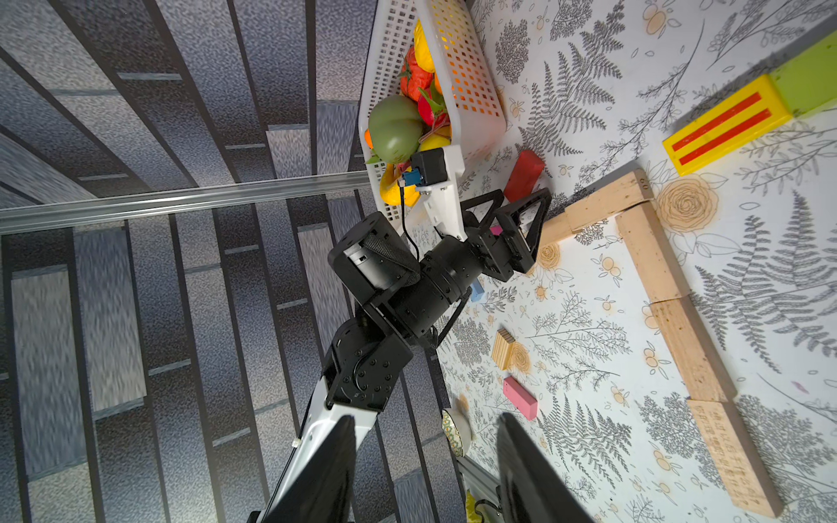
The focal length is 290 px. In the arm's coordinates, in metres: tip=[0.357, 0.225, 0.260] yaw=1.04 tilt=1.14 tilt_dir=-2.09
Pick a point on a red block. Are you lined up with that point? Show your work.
Red block: pixel (530, 166)
Spot straight below the gripper: (782, 271)
Gap right in the image ≈ -0.212 m
Gap up in the image ≈ 0.026 m
Image right, in the arm's axes = (cos(yaw), sin(yaw)) = (cos(1.04), sin(1.04)) = (0.506, 0.862)
Image up, in the arm's axes = (-sin(yaw), cos(yaw)) = (-0.862, 0.506)
Move = gap right × image right + gap up × image up = -0.212 × (0.506, 0.862) + 0.026 × (-0.862, 0.506) = (-0.130, -0.170) m
New position = tip + move = (0.357, 0.225) + (-0.130, -0.170) = (0.227, 0.055) m
Distance to move = √((-0.130)² + (-0.170)²) = 0.214 m
Lined up (within 0.02 m)? 0.214 ≥ 0.02, so no
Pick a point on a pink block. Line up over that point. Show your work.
Pink block: pixel (515, 393)
Spot straight below the gripper: (782, 271)
Gap right in the image ≈ -0.174 m
Gap up in the image ≈ -0.286 m
Image right, in the arm's axes = (cos(yaw), sin(yaw)) = (cos(1.04), sin(1.04)) = (0.506, 0.862)
Image up, in the arm's axes = (-sin(yaw), cos(yaw)) = (-0.862, 0.506)
Move = gap right × image right + gap up × image up = -0.174 × (0.506, 0.862) + (-0.286) × (-0.862, 0.506) = (0.158, -0.295) m
New position = tip + move = (0.357, 0.225) + (0.158, -0.295) = (0.515, -0.070) m
Distance to move = √(0.158² + (-0.295)²) = 0.335 m
Lined up already (within 0.02 m)? 0.335 ≥ 0.02, so no
